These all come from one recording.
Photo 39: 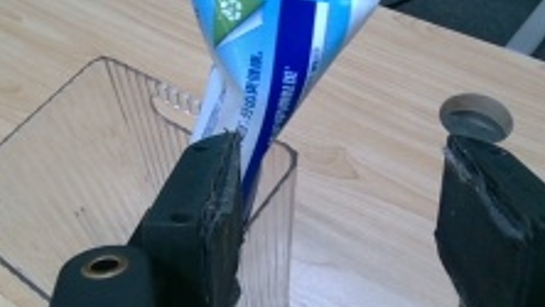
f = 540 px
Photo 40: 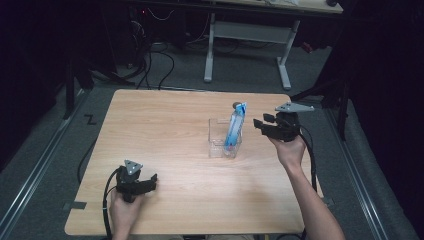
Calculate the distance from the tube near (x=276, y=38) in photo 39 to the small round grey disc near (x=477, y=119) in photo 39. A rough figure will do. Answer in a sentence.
Measured in 3D, the distance from the tube near (x=276, y=38) in photo 39 to the small round grey disc near (x=477, y=119) in photo 39 is 25 cm.
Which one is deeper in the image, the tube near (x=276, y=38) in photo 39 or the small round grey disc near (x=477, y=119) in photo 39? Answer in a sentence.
Of the small round grey disc near (x=477, y=119) in photo 39 and the tube near (x=276, y=38) in photo 39, the one sitting further away is the small round grey disc.
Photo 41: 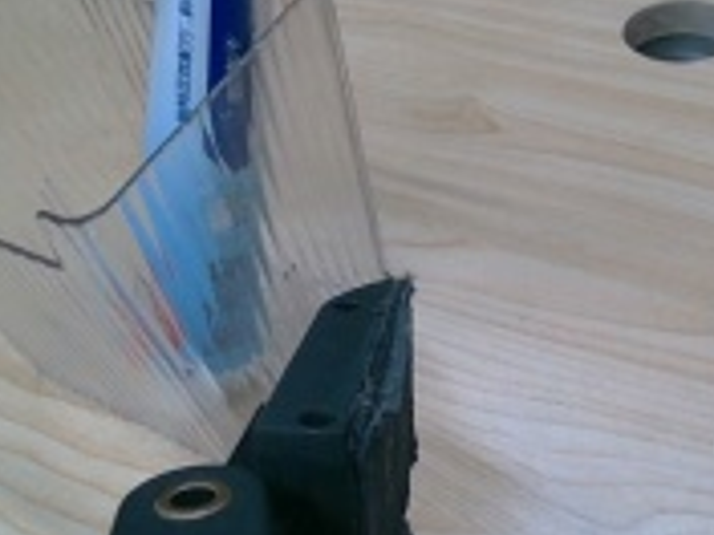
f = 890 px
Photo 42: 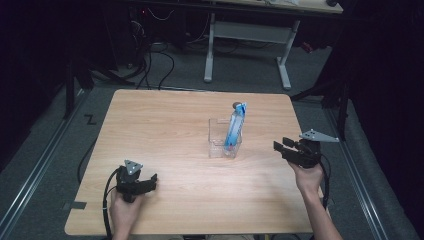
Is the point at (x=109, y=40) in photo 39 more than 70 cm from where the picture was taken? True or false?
false
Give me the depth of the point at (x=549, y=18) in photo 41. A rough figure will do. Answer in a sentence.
The distance between the lens and the point at (x=549, y=18) in photo 41 is 40 cm.
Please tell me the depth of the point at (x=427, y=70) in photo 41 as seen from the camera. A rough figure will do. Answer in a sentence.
The point at (x=427, y=70) in photo 41 has a depth from the camera of 39 cm.
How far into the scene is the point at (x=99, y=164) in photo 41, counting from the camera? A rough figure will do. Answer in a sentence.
From where the picture was taken, the point at (x=99, y=164) in photo 41 is about 31 cm away.
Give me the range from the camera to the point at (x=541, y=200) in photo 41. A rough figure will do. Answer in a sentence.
The camera's distance to the point at (x=541, y=200) in photo 41 comes out to 31 cm.
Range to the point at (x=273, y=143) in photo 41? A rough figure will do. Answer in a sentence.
The camera depth at the point at (x=273, y=143) in photo 41 is 22 cm.
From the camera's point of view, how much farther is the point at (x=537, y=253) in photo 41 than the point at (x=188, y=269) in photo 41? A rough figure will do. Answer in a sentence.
With the point at (x=188, y=269) in photo 41 set to zero depth, the point at (x=537, y=253) in photo 41 sits at 8 cm.
